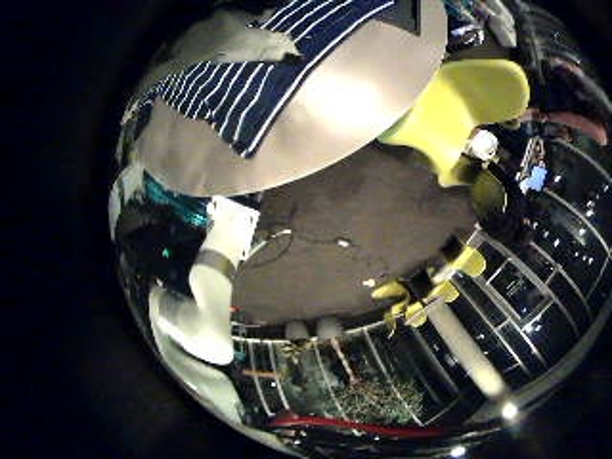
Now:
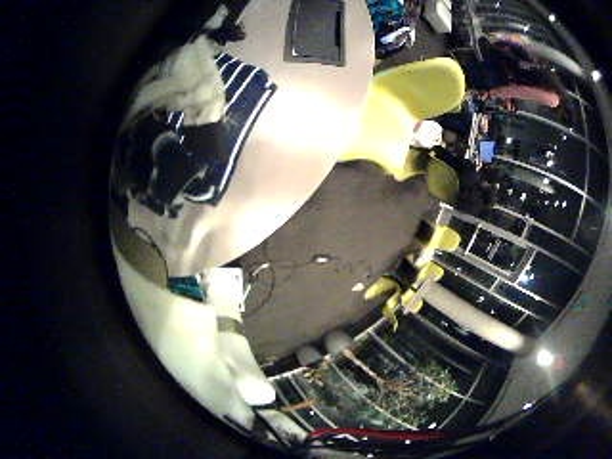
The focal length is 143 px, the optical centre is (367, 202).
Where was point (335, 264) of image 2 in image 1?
[355, 253]
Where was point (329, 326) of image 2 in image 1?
[328, 311]
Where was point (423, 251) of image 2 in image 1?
[445, 268]
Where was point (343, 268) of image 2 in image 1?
[361, 259]
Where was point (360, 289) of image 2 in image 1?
[370, 286]
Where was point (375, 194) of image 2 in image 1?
[415, 194]
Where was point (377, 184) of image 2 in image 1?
[420, 185]
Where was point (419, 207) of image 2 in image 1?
[454, 222]
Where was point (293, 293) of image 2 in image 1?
[305, 267]
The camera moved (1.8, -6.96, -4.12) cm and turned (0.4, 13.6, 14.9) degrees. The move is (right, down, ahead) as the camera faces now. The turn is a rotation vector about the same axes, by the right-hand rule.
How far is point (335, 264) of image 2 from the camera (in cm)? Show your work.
Same point in image 1: (355, 253)
Lens distortion: small
With the camera's turn undone = (355, 253) rotated by (-0.4, -13.6, -14.9) degrees = (334, 262)
Parallax in y = 262 - 264 = -2 px, too small to triangulate
Estimated depth ≈ 154.8 cm
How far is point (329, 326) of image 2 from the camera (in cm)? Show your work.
Same point in image 1: (328, 311)
Lens distortion: too large to triangulate
Estimated depth ≈ 194.5 cm
